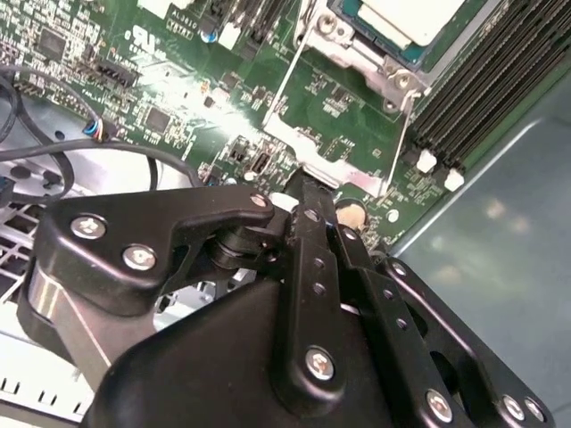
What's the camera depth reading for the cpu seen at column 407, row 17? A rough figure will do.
Estimated at 155mm.

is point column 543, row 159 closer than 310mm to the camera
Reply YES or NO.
YES

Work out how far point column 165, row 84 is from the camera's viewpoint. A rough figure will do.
Maybe 180mm.

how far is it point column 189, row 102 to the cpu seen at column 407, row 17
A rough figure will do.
That's roughly 112mm.

